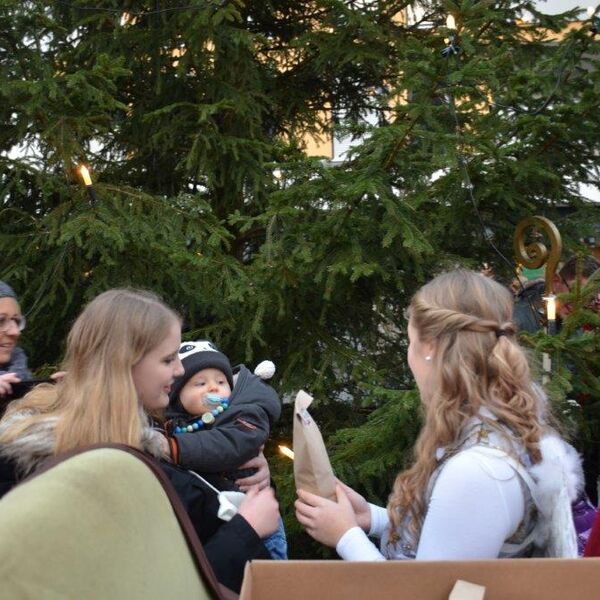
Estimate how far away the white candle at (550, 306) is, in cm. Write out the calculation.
Endpoints: (549, 294), (551, 321)
Physical size ≈ 11.0 cm
Apparent size = √((551 - 549)² + (321 - 294)²) = 27 px
Focal length ≈ 840 px
Distance from the camera = focal length × physical size / apparent size = 840 × 11.0 / 27 = 342.2 cm
